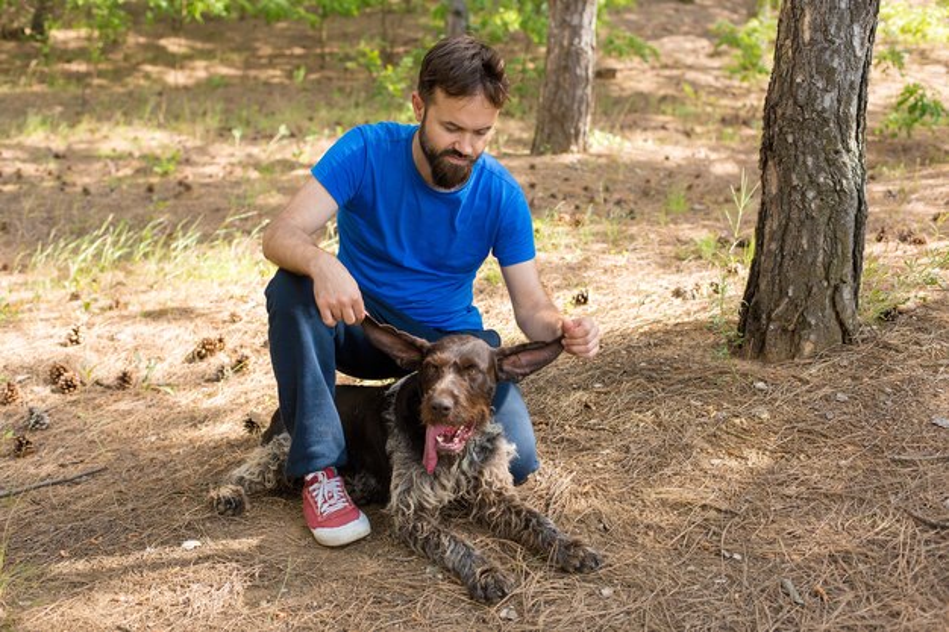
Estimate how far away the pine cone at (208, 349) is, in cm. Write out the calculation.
Opposite edges: (186, 359), (225, 343)
Actual span ~ 27.6 cm
Span in the image = sqrt((225 - 186)**2 + (359 - 343)**2) = 42 px
Focal length ~ 880 px
Distance = focal length * actual span / span in the image = 880 * 27.6 / 42 = 578.3 cm
